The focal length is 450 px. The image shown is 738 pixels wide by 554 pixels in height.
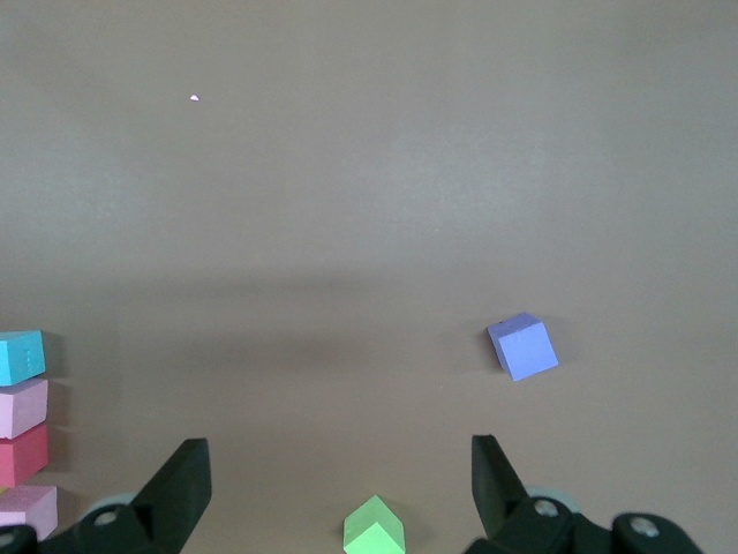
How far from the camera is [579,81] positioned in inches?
21.96

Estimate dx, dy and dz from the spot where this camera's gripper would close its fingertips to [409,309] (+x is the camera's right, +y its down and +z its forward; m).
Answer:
(0.062, -0.018, 0.437)

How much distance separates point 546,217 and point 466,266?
0.395 feet

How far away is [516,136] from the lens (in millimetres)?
569

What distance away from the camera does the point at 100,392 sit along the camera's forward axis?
62.6 centimetres

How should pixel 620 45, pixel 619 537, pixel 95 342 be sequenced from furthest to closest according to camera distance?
1. pixel 95 342
2. pixel 620 45
3. pixel 619 537

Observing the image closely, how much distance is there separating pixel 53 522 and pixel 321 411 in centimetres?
42.5

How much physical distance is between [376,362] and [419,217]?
0.204 metres

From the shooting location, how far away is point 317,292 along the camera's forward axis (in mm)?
601

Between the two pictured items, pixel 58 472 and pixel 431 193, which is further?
pixel 58 472

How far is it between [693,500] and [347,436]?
497mm

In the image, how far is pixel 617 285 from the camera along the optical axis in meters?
0.590

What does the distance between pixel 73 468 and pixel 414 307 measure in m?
0.546

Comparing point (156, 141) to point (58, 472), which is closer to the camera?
point (156, 141)

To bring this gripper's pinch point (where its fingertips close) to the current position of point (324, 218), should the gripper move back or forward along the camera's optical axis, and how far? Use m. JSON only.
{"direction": "forward", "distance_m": 0.424}

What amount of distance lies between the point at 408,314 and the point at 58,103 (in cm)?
53.7

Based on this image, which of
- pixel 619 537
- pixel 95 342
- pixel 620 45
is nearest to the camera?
pixel 619 537

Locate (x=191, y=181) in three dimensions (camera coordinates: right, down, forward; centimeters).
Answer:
(-23.7, -12.8, 58.6)

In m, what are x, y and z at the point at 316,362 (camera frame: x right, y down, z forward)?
(-0.076, 0.115, 0.613)

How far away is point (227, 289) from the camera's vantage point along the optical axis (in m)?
0.603

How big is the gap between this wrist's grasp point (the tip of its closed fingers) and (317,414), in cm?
48.1

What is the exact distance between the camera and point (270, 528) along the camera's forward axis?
0.646m

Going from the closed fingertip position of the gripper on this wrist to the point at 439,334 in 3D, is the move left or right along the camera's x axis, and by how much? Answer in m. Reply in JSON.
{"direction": "right", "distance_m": 0.103}

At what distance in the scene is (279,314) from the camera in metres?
0.606

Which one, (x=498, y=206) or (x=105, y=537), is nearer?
(x=105, y=537)

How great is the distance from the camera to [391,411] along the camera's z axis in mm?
619

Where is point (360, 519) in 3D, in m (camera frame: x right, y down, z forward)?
(-0.016, 0.330, 0.607)
